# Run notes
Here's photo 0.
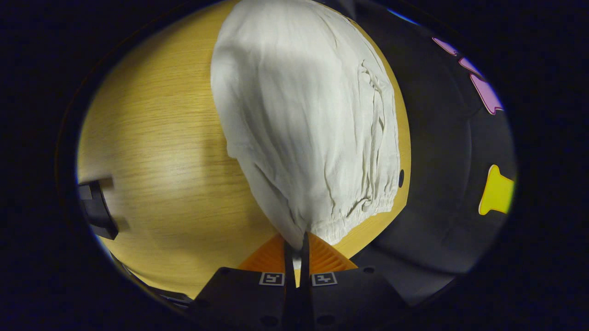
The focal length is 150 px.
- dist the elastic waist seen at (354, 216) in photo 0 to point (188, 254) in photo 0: 20.9cm
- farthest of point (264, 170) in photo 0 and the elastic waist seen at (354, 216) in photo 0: the elastic waist seen at (354, 216) in photo 0
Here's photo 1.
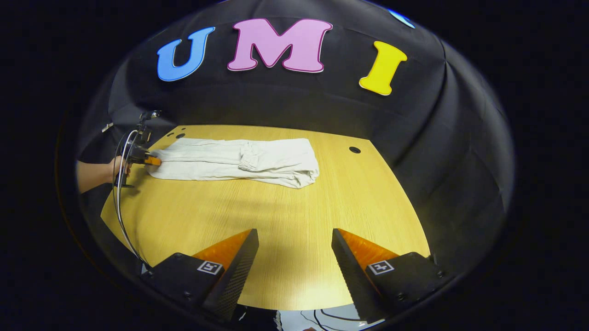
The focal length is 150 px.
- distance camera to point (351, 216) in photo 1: 34.4cm
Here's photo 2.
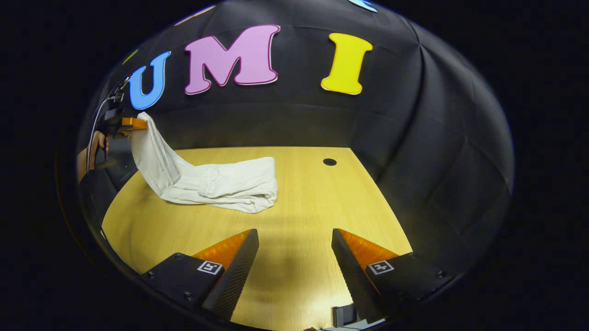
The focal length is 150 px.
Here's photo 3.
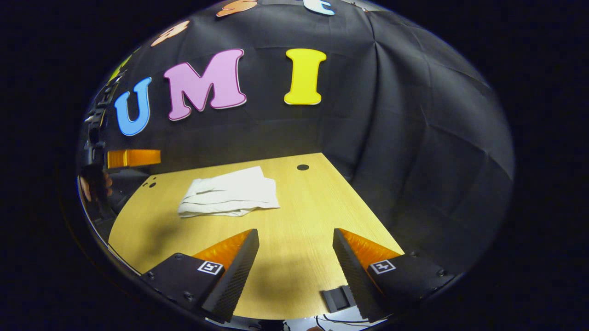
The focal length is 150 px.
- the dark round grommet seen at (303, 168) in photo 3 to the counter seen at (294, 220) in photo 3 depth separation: 27.8cm
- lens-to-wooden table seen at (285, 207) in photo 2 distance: 38.6cm
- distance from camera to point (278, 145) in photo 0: 11.6cm
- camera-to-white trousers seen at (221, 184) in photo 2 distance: 39.3cm
